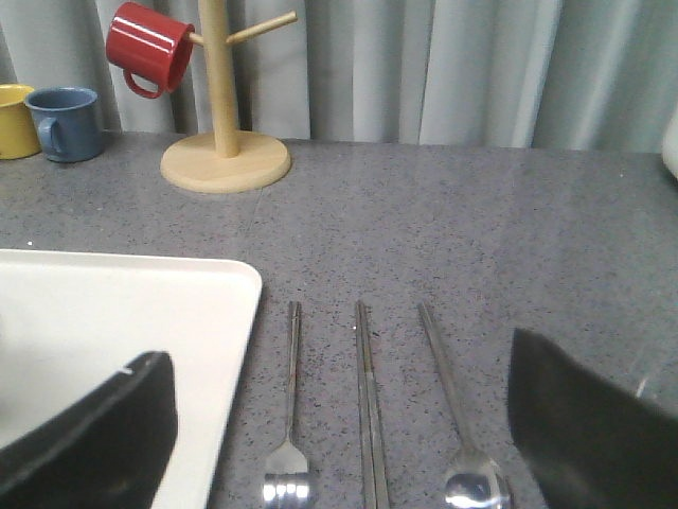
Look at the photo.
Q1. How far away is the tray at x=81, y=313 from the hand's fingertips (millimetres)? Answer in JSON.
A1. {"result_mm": 341}

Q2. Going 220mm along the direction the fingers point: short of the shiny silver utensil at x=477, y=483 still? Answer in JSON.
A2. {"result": false}

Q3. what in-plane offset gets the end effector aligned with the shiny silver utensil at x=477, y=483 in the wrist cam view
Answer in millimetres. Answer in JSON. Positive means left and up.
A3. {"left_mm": -76, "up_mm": -160}

